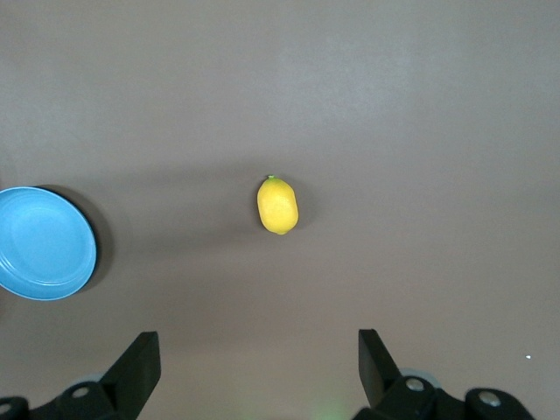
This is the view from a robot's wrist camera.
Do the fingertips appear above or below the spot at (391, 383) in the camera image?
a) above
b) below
a
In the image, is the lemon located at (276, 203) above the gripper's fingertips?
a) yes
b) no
a
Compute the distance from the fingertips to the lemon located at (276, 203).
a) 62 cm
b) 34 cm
b
